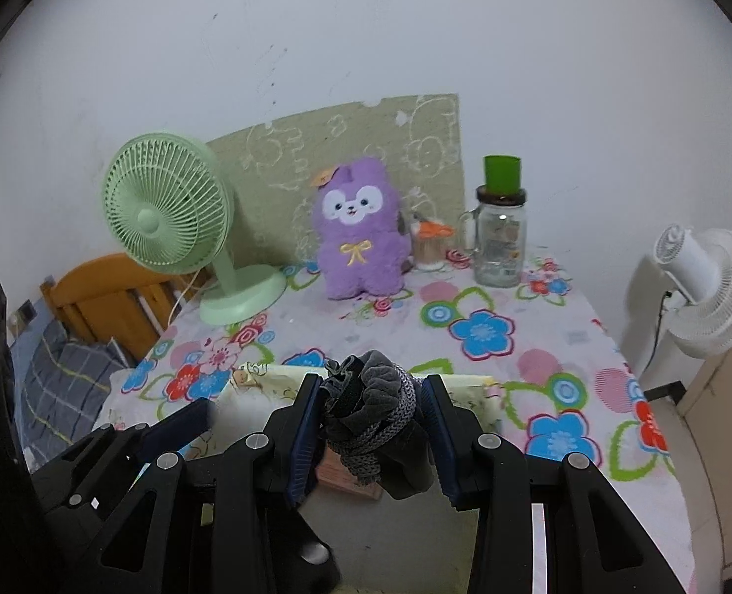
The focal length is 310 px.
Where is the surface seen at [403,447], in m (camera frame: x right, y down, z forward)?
(0.013, 0.051, 0.094)

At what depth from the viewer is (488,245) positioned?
0.386 m

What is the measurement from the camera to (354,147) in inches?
18.08

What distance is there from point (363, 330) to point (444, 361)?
11.6 cm

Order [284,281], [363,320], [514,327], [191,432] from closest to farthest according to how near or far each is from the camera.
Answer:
[191,432] → [514,327] → [363,320] → [284,281]

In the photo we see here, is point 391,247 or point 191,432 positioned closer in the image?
point 191,432

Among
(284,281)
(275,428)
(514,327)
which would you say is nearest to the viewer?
(275,428)

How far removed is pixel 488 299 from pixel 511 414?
18.6 cm

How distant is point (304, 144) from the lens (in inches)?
18.17

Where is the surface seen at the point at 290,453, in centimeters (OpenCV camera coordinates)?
(-2.0, 4.1, 7.0)

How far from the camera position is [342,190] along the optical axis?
0.438 metres

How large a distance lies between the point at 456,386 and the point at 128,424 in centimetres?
41.0

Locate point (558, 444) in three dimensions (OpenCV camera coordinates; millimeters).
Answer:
(169, 129, 207)

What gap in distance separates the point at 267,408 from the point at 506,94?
0.539 meters

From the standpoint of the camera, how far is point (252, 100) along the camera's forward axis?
1.369 feet

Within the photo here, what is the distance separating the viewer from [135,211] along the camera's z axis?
0.300 meters

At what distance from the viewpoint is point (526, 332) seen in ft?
1.086

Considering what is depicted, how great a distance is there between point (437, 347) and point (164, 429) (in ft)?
0.948

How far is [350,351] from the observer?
35.9 centimetres

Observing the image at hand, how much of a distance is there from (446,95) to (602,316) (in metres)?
0.605

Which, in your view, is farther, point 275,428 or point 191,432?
point 191,432

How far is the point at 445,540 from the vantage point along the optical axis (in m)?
0.161

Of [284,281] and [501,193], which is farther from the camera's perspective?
[284,281]
